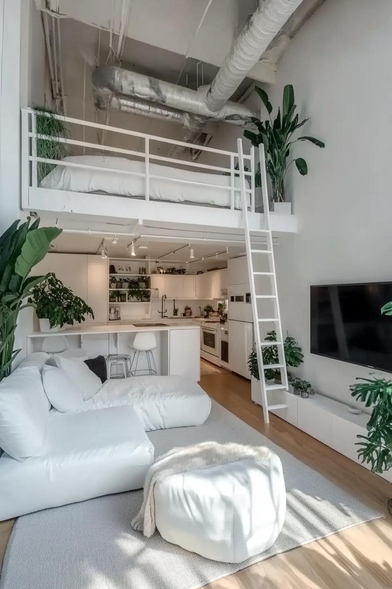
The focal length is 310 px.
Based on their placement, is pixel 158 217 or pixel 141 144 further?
pixel 141 144

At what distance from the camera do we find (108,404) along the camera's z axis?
3047 mm

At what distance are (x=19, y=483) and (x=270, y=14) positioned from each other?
165 inches

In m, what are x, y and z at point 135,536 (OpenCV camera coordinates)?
(-0.35, 1.40, 1.80)

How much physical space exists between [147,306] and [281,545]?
5.80m

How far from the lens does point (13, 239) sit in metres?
2.25

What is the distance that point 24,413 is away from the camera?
1963 millimetres

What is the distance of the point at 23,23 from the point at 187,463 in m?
3.78

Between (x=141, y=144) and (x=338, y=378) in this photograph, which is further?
(x=141, y=144)

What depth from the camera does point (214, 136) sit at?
6023 mm

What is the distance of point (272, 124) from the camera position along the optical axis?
4.27 m

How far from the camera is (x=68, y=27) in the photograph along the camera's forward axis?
3.80 meters

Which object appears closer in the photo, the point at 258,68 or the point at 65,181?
the point at 65,181

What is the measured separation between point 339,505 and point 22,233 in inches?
114

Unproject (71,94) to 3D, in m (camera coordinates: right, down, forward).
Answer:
(-1.98, -3.20, 4.96)

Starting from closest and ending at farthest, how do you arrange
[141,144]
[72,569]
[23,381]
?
[72,569]
[23,381]
[141,144]

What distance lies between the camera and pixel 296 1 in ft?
8.86

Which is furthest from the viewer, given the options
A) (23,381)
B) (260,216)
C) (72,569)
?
(260,216)

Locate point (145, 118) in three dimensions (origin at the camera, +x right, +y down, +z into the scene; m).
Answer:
(-0.86, -3.01, 5.30)

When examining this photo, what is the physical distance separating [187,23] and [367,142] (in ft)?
8.05

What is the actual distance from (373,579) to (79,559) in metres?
1.52

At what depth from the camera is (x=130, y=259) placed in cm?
711

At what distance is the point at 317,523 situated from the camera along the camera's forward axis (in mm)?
1920
